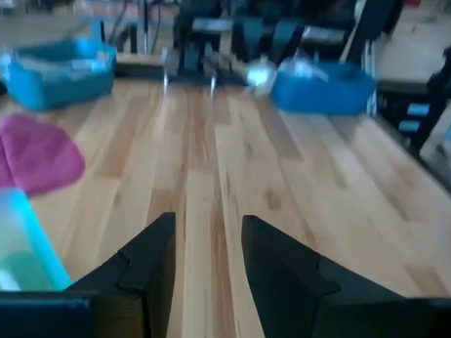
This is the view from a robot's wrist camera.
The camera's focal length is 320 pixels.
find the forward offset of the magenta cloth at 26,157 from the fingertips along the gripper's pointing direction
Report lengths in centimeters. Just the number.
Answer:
31.8
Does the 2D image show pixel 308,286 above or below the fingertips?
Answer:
below
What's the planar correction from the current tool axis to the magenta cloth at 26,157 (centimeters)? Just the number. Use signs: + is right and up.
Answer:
(-22.4, -6.6)
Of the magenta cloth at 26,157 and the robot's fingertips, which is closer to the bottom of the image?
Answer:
the robot's fingertips
